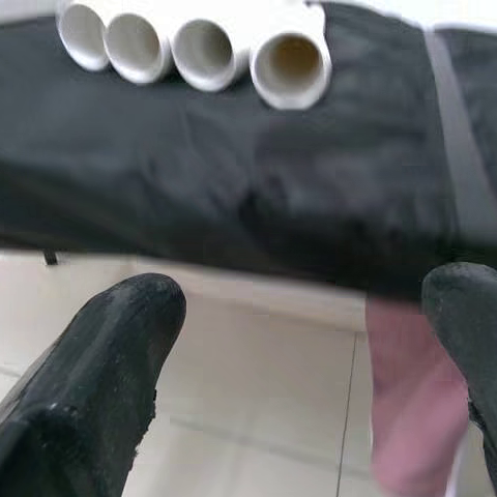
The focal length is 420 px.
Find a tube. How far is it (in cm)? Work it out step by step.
Position in the image: (300, 26)
Edges: (251, 56), (329, 56)
Size in the image = 329 - 251 = 78 px
True size ≈ 5.6 cm
Distance = focal length × true size / size in the image = 420 × 5.6 / 78 = 30.2 cm
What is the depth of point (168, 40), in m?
0.311
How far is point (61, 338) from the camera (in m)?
0.070
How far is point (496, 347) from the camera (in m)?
0.075
